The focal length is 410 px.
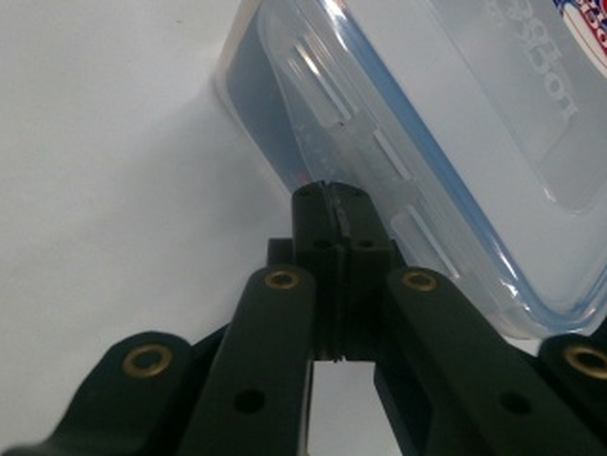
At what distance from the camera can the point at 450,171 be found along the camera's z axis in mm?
87

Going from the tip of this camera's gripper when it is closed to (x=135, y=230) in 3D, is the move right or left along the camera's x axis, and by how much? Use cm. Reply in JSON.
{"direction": "left", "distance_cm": 5.8}

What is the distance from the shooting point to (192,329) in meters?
0.121

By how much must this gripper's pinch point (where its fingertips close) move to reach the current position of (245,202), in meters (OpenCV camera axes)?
(-0.028, -0.011, 0.026)

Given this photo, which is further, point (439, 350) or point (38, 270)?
point (38, 270)

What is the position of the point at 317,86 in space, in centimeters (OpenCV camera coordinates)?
(0.3, -3.1, 8.9)

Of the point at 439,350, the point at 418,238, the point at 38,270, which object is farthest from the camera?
the point at 38,270

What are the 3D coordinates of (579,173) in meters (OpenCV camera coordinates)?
(0.071, -0.014, 0.106)

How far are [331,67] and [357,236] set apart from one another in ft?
0.117

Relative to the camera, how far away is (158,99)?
132mm

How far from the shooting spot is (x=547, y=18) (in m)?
0.108

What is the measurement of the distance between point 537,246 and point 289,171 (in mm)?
75

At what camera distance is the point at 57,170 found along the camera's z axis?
0.114 m

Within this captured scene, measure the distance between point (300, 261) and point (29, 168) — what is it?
82mm

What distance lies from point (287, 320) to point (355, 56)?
0.174 feet

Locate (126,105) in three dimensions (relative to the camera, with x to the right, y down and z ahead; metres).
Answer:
(-0.055, -0.038, 0.127)

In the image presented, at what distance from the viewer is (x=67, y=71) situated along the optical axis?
12.1cm

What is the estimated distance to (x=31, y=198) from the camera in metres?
0.110

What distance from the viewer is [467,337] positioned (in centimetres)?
6.3

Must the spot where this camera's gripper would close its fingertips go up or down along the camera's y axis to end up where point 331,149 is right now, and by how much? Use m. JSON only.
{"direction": "up", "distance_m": 0.018}

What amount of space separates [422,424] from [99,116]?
118 mm

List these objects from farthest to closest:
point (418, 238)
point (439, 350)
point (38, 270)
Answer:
point (38, 270), point (418, 238), point (439, 350)

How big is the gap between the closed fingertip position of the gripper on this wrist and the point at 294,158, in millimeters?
24

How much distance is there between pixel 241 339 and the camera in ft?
0.206

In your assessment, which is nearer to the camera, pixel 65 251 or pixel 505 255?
pixel 505 255

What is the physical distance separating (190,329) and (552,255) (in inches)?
3.85
